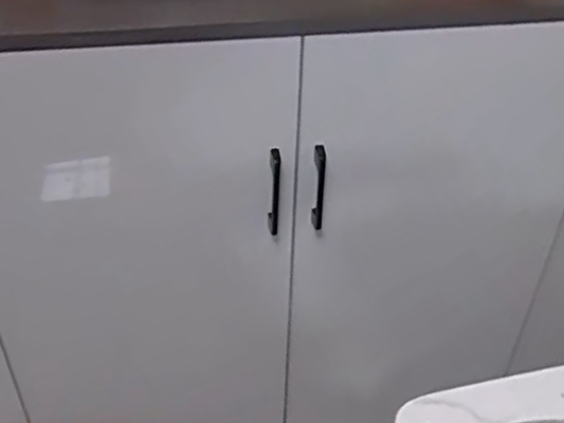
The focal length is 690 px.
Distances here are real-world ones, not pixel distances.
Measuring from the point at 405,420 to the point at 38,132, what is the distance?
50.2 cm

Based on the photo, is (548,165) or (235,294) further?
(235,294)

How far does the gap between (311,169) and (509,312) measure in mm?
412

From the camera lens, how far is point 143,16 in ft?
2.11

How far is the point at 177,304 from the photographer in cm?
98.1

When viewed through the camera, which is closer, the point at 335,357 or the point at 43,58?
the point at 43,58

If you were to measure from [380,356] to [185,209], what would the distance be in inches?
14.79

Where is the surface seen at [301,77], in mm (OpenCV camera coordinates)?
(20, -140, 717)

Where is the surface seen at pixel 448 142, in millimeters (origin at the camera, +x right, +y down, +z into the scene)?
(196, -82, 808)

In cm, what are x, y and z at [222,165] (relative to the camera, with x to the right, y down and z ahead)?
(-7.1, -5.5, 82.3)

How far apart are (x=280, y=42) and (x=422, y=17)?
0.513 feet

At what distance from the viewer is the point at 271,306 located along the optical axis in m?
0.96

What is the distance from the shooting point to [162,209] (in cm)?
88.8

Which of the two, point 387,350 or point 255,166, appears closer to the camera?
point 255,166

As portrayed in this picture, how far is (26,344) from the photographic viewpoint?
0.99 metres

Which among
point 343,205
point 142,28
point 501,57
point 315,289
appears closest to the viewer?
point 142,28

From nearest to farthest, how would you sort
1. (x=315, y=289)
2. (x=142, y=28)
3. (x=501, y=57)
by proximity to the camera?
(x=142, y=28) → (x=501, y=57) → (x=315, y=289)

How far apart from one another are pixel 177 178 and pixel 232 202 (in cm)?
7.4

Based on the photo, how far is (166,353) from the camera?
101.9 centimetres

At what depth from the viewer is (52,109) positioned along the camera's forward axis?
0.73 meters

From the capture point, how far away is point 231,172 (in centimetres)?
82.6

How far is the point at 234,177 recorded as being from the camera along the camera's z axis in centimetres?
83.0

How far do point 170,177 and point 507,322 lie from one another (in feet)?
1.77
